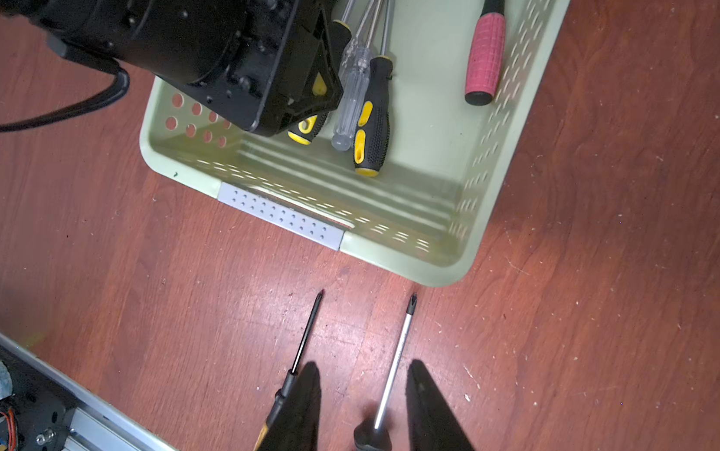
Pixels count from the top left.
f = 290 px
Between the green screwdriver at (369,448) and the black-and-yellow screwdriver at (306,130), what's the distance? 8.9in
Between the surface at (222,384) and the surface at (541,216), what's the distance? 11.7in
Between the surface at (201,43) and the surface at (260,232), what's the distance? 6.3in
